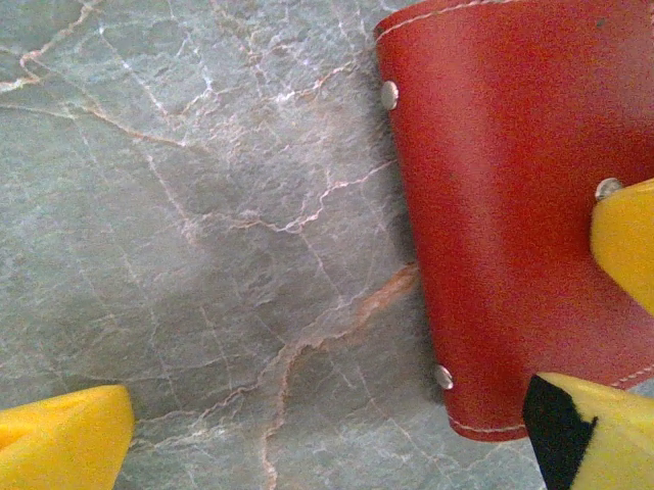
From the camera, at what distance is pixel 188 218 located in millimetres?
98

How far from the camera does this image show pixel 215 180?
0.324 feet

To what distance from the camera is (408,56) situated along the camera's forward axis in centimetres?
8.9

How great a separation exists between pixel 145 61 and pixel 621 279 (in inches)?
4.68

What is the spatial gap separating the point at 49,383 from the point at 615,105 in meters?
0.15

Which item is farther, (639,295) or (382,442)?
(382,442)

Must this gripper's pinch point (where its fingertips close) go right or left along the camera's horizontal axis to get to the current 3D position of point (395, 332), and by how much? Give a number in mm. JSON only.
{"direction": "right", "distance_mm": 19}

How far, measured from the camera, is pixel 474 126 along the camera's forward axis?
0.293ft

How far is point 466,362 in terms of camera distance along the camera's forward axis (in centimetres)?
10.0

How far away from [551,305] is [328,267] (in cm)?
5.7

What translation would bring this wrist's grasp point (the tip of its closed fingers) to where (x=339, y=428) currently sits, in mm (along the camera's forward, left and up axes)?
(18, -4, -16)

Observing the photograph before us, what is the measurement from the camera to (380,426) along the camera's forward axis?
113 mm

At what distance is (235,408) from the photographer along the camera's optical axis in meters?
0.10

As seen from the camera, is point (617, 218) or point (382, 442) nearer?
point (617, 218)

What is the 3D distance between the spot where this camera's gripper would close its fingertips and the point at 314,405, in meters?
0.02

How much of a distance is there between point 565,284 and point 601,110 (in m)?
0.04

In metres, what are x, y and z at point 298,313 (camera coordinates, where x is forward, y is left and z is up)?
(0.106, 0.006, -0.018)

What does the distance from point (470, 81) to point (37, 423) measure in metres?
0.11

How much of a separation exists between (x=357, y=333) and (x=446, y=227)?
3.7 centimetres

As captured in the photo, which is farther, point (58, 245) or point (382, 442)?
point (382, 442)

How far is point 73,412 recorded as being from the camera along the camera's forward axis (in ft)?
0.25

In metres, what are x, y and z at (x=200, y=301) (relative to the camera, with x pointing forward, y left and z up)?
(0.101, 0.030, -0.014)

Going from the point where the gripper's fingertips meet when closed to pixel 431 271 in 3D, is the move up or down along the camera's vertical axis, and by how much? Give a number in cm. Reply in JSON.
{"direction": "up", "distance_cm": 2.8}

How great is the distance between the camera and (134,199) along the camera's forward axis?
96mm

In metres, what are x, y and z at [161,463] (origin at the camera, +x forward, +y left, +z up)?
(0.103, 0.041, -0.056)
